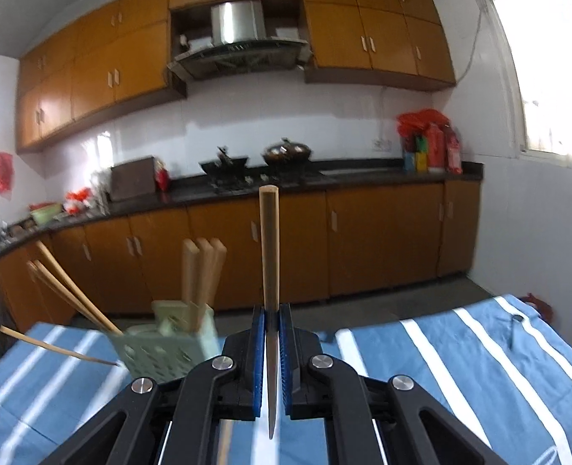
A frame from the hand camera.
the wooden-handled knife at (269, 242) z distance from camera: 0.3 feet
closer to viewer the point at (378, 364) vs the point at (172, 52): The point at (378, 364)
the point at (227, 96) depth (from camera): 5.7 feet
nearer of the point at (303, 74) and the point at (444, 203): The point at (444, 203)
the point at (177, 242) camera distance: 4.6 feet
